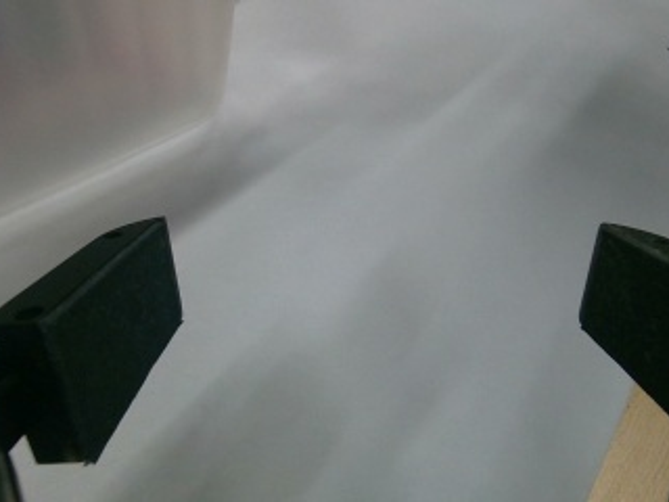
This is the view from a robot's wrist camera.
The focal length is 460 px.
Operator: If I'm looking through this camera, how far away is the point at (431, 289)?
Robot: 16.4 centimeters.
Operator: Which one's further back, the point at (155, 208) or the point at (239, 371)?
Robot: The point at (155, 208).
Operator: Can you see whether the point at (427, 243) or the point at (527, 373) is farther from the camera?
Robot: The point at (427, 243).
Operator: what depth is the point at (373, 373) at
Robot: 14.3 centimeters.
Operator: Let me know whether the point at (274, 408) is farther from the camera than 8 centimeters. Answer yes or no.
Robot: Yes.
